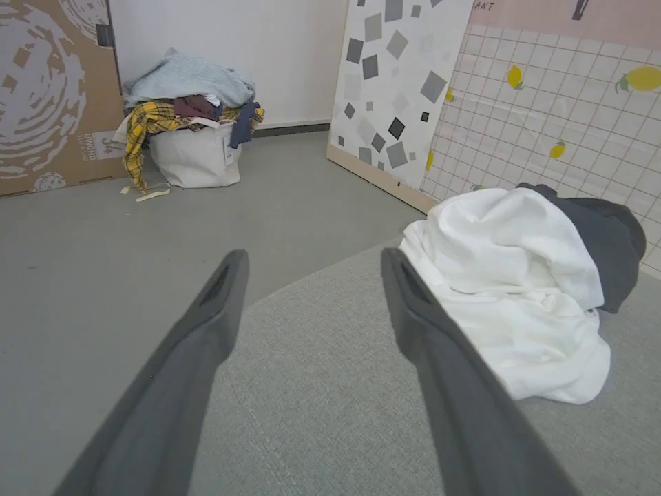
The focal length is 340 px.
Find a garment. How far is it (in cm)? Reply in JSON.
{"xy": [494, 250], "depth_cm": 31.1}
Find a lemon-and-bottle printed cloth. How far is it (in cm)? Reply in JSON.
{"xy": [154, 119], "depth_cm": 110.5}
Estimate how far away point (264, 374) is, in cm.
26.1
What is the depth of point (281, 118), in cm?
190.9
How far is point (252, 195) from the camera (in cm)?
134.8
